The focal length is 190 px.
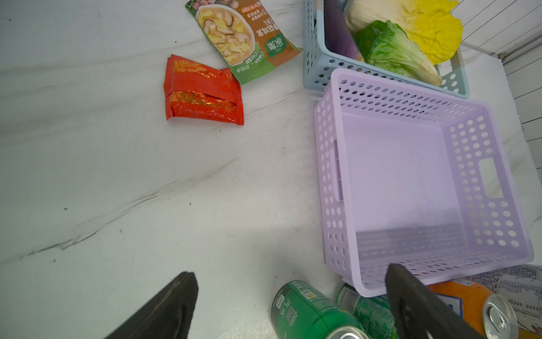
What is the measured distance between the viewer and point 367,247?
30.0cm

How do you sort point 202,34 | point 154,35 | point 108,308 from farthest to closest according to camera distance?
1. point 202,34
2. point 154,35
3. point 108,308

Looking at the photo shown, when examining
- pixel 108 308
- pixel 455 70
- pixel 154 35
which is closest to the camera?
pixel 108 308

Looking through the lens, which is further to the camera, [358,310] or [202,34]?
[202,34]

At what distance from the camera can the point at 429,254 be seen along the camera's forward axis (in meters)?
0.336

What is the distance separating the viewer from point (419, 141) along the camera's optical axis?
1.266 ft

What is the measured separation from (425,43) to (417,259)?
1.161ft

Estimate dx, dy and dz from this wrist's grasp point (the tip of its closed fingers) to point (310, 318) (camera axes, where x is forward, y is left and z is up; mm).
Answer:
(73, -28, -73)

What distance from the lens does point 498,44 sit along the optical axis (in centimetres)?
55.8

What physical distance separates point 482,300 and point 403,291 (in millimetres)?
214

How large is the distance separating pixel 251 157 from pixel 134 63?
18.9 centimetres

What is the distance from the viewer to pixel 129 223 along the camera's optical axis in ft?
0.690

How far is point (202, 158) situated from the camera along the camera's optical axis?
25.0 centimetres

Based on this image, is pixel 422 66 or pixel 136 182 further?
pixel 422 66

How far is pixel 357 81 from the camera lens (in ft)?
0.860

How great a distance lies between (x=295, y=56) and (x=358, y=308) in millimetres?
363

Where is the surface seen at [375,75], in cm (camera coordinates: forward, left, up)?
(28.1, -14.5, 13.1)

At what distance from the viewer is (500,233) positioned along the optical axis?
0.300m

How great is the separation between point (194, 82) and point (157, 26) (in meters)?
0.107

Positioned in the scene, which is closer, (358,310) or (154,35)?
(358,310)

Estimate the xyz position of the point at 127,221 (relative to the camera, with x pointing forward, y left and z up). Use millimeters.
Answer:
(210, 167, -54)

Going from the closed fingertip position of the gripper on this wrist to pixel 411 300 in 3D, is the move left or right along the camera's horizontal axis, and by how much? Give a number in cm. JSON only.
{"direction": "right", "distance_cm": 5.6}

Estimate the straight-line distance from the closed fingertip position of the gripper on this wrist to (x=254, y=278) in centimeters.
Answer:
16.7

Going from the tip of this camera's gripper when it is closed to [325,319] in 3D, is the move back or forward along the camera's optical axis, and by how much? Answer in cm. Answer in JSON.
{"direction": "forward", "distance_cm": 6.5}

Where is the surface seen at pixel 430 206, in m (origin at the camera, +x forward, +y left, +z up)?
(0.360, -0.288, -0.064)

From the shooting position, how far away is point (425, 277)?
0.233 metres

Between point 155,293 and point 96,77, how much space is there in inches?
9.73
